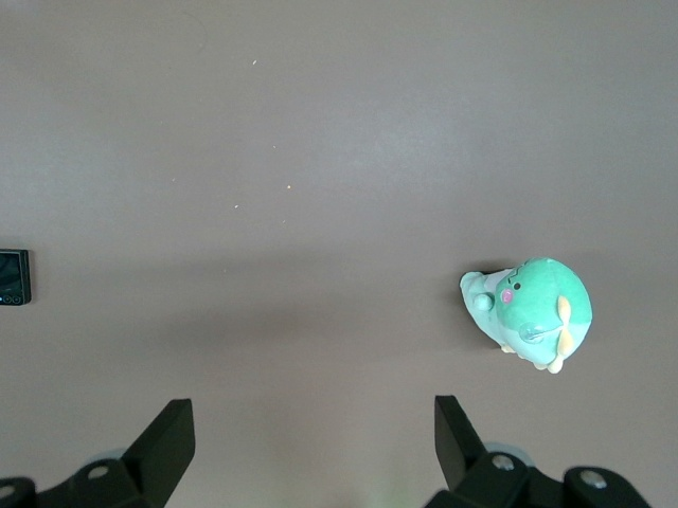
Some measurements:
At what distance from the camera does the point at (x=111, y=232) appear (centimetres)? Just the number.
60.8
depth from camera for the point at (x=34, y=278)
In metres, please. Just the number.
0.617
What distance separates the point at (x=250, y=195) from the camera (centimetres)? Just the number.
60.2
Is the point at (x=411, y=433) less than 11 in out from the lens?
no
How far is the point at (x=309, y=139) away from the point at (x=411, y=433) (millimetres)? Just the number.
489
